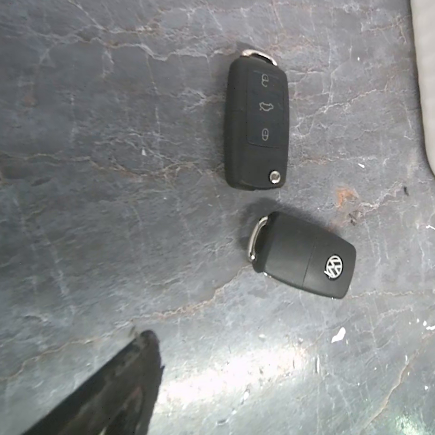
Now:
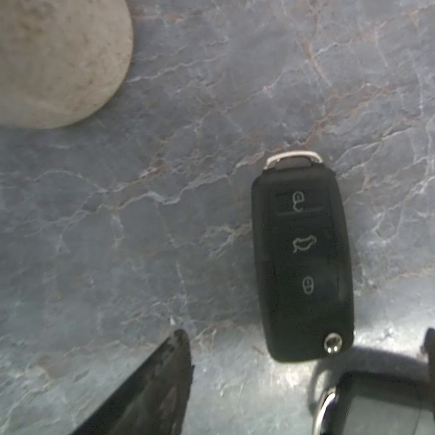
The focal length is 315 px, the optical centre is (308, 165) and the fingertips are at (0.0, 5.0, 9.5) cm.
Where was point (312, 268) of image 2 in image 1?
[269, 124]
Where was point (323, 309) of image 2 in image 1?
[272, 153]
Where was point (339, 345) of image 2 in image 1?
[278, 180]
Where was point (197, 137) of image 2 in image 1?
[188, 20]
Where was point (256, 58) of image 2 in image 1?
out of view
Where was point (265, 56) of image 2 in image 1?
out of view
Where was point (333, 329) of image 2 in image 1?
[276, 169]
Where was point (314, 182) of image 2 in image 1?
[275, 73]
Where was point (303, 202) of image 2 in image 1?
[268, 82]
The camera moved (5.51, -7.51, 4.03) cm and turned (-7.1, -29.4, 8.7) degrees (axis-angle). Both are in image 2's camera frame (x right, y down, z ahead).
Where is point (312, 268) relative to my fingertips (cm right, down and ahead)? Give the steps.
Same point in image 1: (269, 124)
Lens distortion: small
With the camera's turn undone = (269, 124) rotated by (7.1, 29.4, -8.7) degrees = (428, 72)
Parallax in y = 72 - 268 = -196 px
Pixels from centre = 72 - 165 = -93 px
Depth = (focal length * move down - pixels from centre * move ahead) / parallax = (315 * (-7.51) - (-93) * 4.03) / (-196) = (-2365.65 - (-374.79)) / (-196) = -1990.86 / (-196) = 10.2 cm
Right of the camera ≈ 0.1 cm
Down from the camera ≈ 3.1 cm
Offset = (right, down, depth) - fingertips = (0.1, 3.1, 10.2) - (0.0, 5.0, 9.5) = (0.1, -1.9, 0.7) cm
Between the fingers? maybe
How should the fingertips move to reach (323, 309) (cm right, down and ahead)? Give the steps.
Same point in image 1: (272, 153)
Lens distortion: small
With the camera's turn undone = (272, 153) rotated by (7.1, 29.4, -8.7) degrees = (436, 103)
Parallax in y = 103 - 309 = -206 px
Pixels from centre = 103 - 165 = -62 px
Depth = (focal length * move down - pixels from centre * move ahead) / parallax = (315 * (-7.51) - (-62) * 4.03) / (-206) = (-2365.65 - (-249.86)) / (-206) = -2115.79 / (-206) = 10.3 cm
Right of the camera ≈ 0.5 cm
Down from the camera ≈ 4.4 cm
Offset = (right, down, depth) - fingertips = (0.5, 4.4, 10.3) - (0.0, 5.0, 9.5) = (0.5, -0.6, 0.8) cm
Between the fingers? maybe
